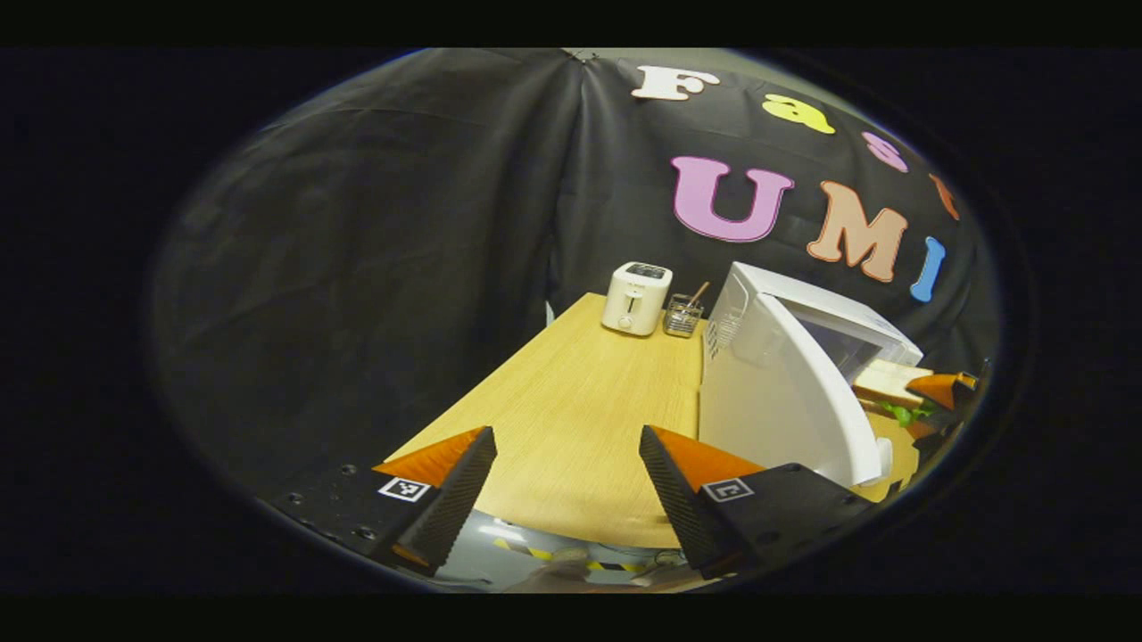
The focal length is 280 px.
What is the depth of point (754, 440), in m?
0.218
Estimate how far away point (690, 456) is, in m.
0.101
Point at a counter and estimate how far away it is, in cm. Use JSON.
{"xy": [571, 401], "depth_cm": 43.3}
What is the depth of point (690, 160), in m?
0.583
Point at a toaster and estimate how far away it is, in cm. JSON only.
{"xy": [636, 298], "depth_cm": 59.7}
